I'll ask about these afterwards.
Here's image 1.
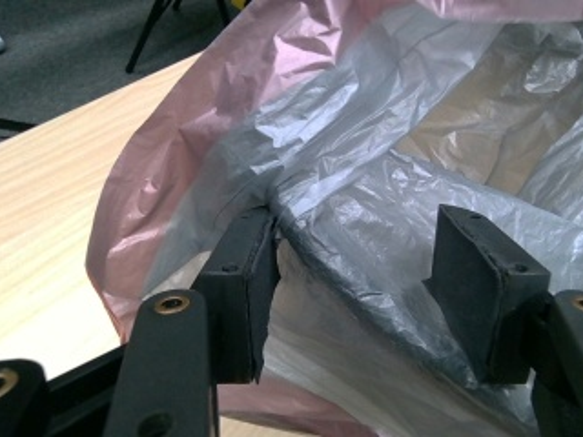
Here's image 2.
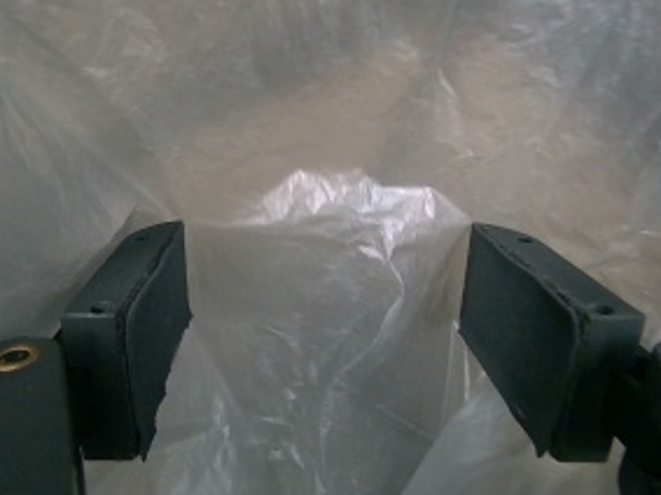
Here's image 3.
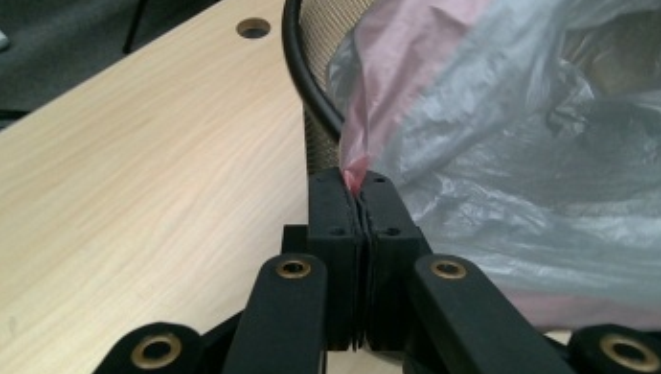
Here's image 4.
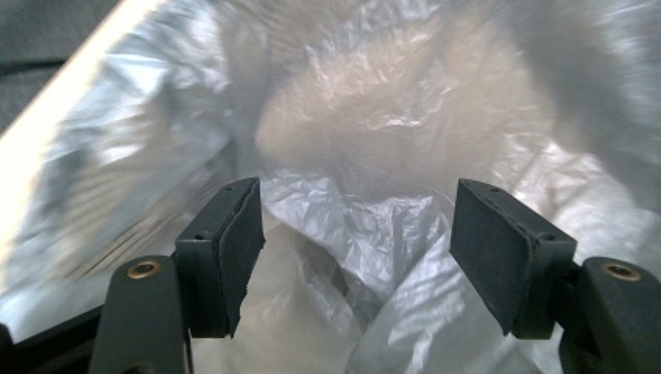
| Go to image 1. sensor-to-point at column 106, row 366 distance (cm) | 6.8 |
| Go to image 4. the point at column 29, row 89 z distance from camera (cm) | 115.2 |
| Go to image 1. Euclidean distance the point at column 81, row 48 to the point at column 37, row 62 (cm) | 15.4 |
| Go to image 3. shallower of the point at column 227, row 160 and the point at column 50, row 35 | point at column 227, row 160 |
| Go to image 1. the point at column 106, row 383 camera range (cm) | 6.9 |
